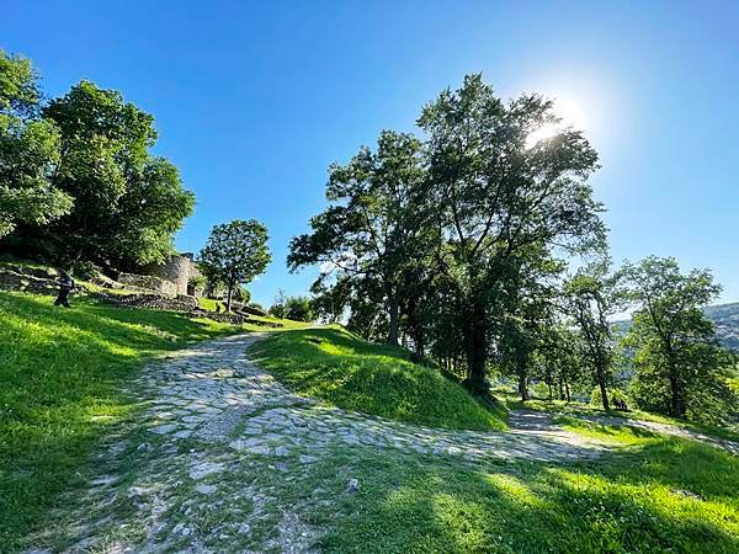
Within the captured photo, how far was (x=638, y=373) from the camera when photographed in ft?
114

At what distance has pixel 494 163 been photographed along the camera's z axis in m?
18.8

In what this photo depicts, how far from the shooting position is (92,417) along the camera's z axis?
18.1 ft

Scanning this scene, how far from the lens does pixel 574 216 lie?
1794 centimetres

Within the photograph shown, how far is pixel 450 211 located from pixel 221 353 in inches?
593

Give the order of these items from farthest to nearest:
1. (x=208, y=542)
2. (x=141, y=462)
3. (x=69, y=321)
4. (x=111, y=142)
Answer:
(x=111, y=142) > (x=69, y=321) > (x=141, y=462) > (x=208, y=542)

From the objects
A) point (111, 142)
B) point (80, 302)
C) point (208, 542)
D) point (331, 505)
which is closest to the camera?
point (208, 542)

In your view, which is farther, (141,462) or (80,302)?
(80,302)

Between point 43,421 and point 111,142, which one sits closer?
point 43,421

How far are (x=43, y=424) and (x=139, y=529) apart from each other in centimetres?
322

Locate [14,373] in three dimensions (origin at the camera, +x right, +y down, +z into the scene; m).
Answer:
(-6.07, 1.65, 5.97)

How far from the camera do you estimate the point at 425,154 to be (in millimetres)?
20766

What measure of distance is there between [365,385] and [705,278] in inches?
1438

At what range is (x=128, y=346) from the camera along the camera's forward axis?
440 inches

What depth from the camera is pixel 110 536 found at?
9.52 feet

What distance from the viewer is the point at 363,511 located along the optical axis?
327cm

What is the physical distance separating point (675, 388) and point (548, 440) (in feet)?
103

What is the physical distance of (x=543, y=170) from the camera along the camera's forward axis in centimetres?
1777

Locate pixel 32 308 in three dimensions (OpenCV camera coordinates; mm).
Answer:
(-10041, 936, 10414)

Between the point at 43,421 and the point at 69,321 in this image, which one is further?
the point at 69,321

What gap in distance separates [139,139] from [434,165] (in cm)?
2685

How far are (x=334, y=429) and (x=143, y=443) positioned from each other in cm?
304

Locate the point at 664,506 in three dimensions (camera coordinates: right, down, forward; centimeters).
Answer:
(319, 249, 378)
